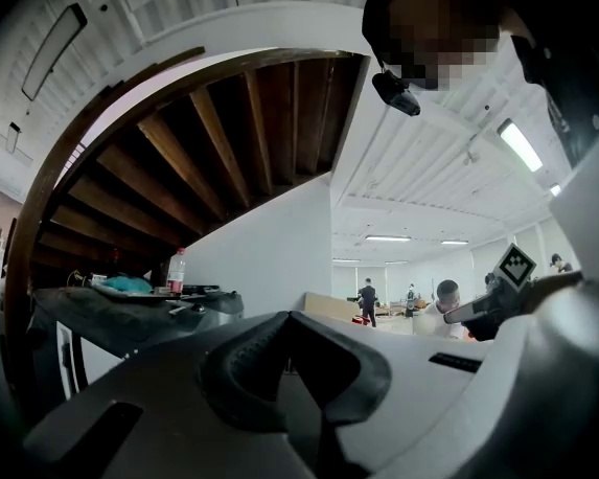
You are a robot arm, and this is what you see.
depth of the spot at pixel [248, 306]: 1.4 m
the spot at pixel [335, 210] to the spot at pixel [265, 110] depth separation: 1.7 m
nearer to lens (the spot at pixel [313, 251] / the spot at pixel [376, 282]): The spot at pixel [313, 251]
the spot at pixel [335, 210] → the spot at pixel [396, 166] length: 1.1 m
